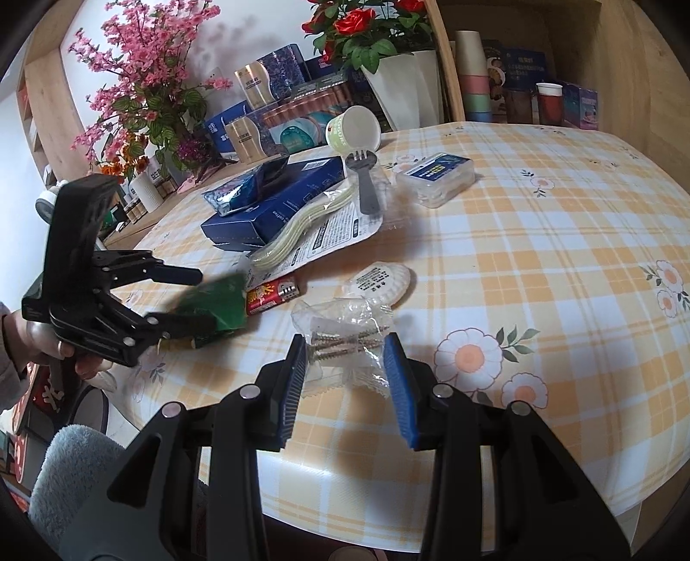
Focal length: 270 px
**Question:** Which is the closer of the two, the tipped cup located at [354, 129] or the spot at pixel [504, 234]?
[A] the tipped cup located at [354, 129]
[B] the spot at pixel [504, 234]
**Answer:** B

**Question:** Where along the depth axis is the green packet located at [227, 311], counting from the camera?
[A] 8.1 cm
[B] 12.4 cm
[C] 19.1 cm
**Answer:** C

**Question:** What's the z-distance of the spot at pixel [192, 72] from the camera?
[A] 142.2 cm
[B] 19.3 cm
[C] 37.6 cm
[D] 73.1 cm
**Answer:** D

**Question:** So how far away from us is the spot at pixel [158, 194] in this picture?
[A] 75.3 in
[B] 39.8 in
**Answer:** B

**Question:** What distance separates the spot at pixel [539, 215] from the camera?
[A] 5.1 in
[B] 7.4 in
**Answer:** B

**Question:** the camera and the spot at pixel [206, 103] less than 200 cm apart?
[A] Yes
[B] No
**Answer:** A

